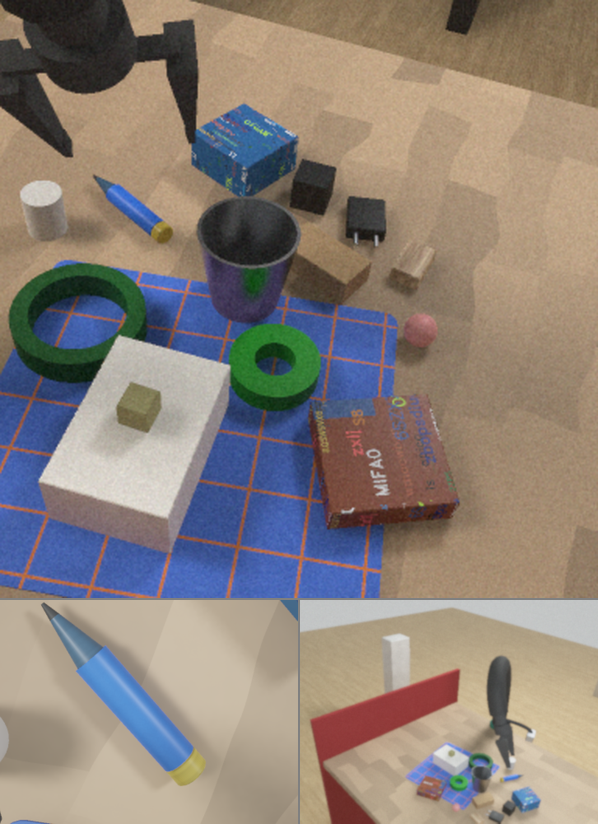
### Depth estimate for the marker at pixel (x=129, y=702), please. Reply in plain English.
The depth is 0.191 metres.

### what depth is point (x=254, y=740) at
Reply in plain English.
0.222 metres from the camera.

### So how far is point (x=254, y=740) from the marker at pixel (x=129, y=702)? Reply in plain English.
Just about 0.074 metres.

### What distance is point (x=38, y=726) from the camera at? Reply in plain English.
0.207 metres.

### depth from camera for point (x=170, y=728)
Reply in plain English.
Point (x=170, y=728) sits about 0.199 metres away.

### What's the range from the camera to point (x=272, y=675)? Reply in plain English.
Somewhere near 0.216 metres.

